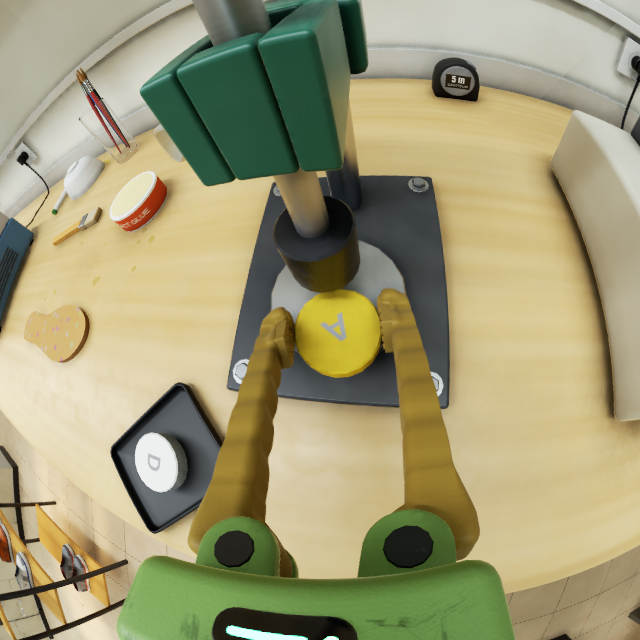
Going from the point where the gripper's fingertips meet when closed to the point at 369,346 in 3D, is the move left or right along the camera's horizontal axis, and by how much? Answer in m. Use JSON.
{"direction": "right", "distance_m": 0.019}

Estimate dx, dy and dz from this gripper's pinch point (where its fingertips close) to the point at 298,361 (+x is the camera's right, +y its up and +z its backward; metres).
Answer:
(-0.026, -0.032, -0.035)

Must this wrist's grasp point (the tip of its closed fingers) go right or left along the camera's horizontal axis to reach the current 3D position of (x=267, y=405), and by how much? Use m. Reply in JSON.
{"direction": "left", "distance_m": 0.030}

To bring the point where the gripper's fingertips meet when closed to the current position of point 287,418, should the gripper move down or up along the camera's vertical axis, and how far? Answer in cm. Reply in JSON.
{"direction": "down", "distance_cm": 7.7}

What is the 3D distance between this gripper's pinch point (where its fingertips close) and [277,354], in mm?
49

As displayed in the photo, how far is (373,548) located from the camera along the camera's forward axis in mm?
40

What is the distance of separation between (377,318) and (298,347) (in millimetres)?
50

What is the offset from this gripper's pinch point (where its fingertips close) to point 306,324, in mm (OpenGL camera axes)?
(-18, -4, 2)

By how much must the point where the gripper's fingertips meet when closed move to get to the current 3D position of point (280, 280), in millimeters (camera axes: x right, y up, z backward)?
(-40, 29, -40)

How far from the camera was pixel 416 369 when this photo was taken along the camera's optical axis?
95mm

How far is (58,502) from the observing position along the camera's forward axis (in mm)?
1115

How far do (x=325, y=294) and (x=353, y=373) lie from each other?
0.170ft

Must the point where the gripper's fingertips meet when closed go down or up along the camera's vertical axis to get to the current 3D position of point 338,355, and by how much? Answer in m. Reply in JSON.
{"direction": "down", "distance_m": 0.022}

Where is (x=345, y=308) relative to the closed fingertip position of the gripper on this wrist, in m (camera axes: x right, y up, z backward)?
(0.006, 0.006, 0.003)

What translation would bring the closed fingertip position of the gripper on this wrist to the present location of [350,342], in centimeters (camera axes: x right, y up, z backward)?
(0.8, -1.4, 1.1)

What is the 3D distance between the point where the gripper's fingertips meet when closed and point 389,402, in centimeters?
7.1

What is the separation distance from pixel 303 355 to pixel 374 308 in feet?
0.166

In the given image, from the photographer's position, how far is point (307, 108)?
0.164 ft

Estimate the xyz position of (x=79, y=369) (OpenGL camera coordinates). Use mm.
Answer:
(-312, -64, -269)

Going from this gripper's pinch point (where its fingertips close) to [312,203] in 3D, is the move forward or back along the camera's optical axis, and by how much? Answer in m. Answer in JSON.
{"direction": "back", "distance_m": 0.069}
